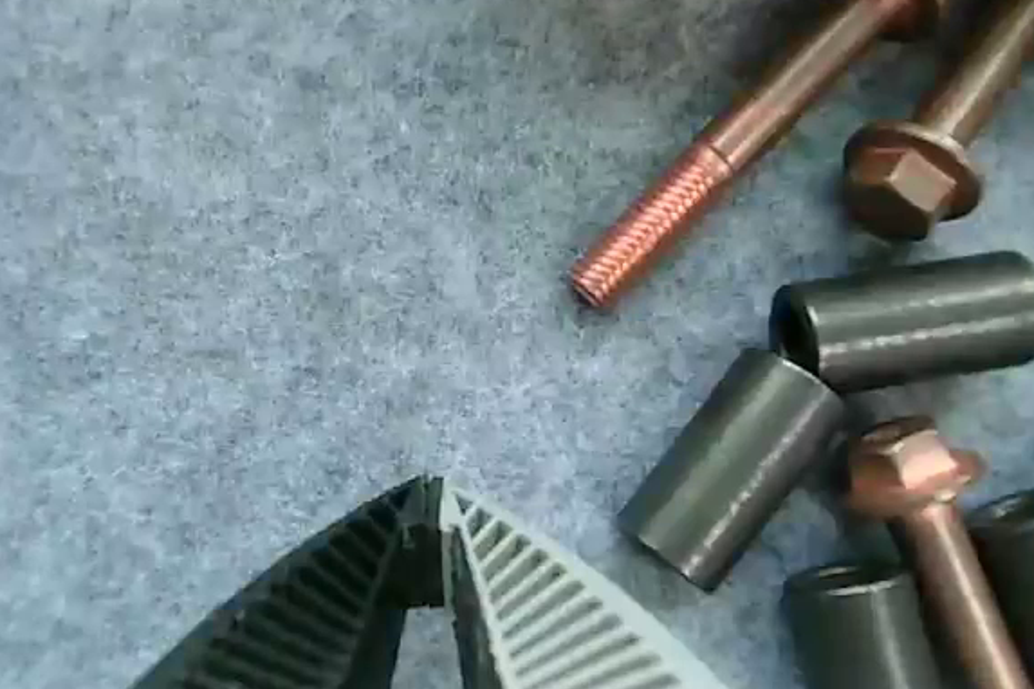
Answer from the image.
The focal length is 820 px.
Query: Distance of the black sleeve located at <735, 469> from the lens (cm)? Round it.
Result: Approximately 11 centimetres.
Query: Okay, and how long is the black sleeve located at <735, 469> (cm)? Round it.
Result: It's 3 centimetres long.
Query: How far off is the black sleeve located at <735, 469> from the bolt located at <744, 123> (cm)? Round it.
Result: Around 5 centimetres, point to point.
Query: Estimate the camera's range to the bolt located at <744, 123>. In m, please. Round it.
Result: Roughly 0.12 metres from the viewpoint.
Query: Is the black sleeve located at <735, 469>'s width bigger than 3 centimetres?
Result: no
